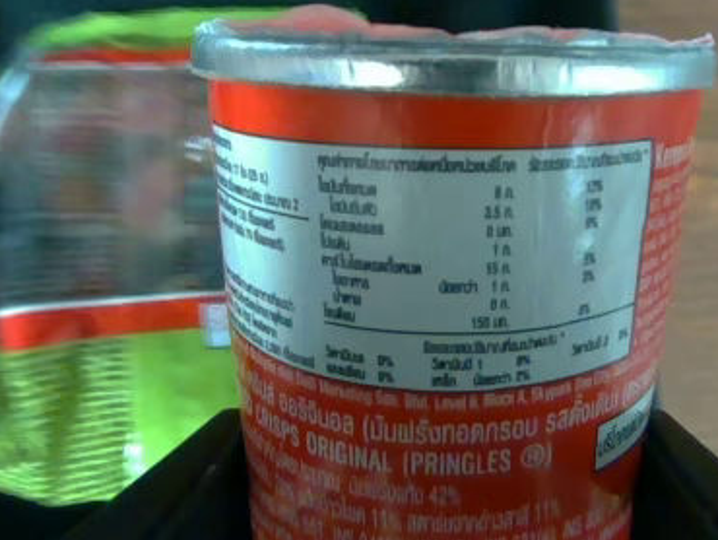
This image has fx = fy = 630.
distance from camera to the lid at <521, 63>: 5.8 centimetres.
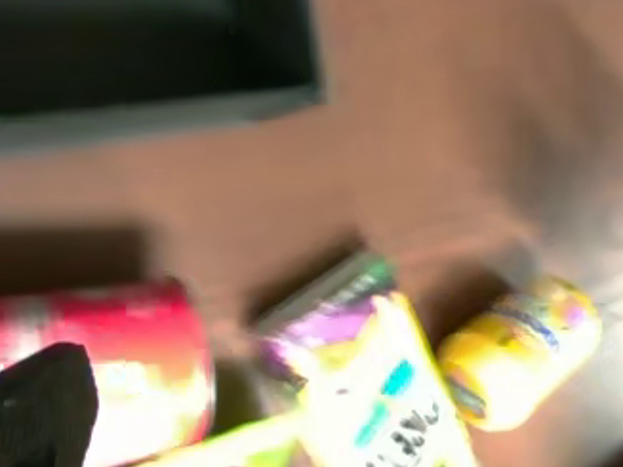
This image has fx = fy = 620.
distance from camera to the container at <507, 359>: 34.1 centimetres.
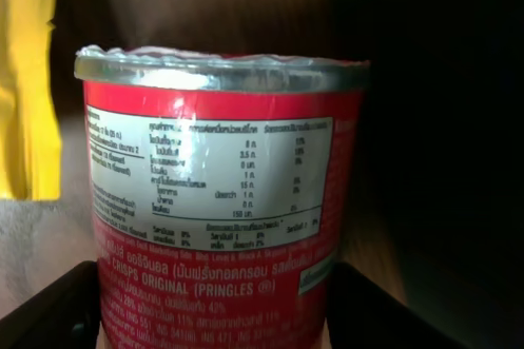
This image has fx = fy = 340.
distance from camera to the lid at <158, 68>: 5.8 centimetres.
